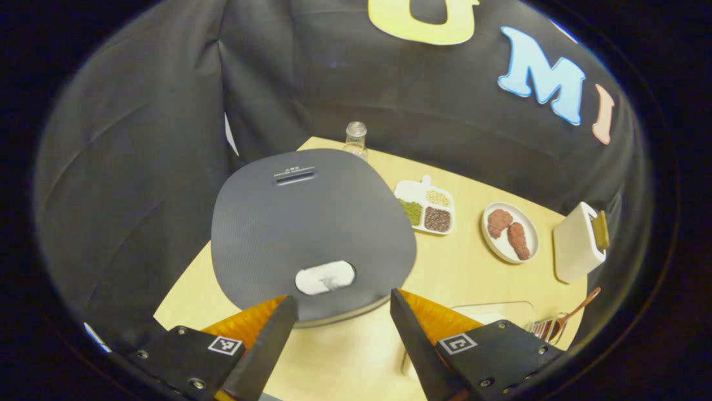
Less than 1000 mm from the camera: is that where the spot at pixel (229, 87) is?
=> yes
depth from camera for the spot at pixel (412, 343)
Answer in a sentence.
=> The spot at pixel (412, 343) sits about 86 mm away.
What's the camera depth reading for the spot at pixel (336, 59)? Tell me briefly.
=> Roughly 487 mm.
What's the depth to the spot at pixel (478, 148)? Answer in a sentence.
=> It's roughly 595 mm from the lens.
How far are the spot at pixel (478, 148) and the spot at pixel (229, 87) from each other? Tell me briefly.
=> Approximately 931 mm.
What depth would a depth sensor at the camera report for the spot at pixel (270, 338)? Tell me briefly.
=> About 79 mm from the camera.
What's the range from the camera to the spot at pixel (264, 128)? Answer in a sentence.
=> It's roughly 714 mm from the lens.
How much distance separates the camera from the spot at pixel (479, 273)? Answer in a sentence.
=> The spot at pixel (479, 273) sits about 392 mm away.
